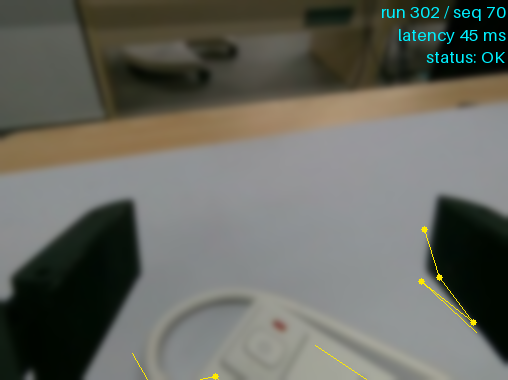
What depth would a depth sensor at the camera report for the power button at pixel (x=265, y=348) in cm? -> 16.8cm
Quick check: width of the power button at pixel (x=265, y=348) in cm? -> 1.7cm
